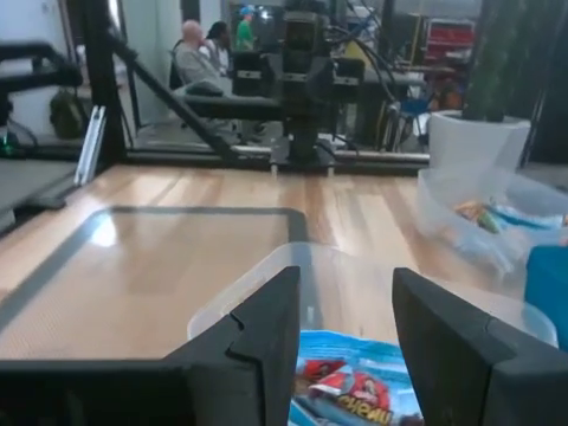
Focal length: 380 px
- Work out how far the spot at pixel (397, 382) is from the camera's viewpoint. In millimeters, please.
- The depth is 244 mm.
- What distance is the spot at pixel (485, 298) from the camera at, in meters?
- Looks like 0.382 m.
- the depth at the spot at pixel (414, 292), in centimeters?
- Roughly 8.6 cm from the viewpoint.
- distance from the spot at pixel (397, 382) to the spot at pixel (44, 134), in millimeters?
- Just about 845 mm.
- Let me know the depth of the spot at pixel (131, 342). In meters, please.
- Looks like 0.326 m.
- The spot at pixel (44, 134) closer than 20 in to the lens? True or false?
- False
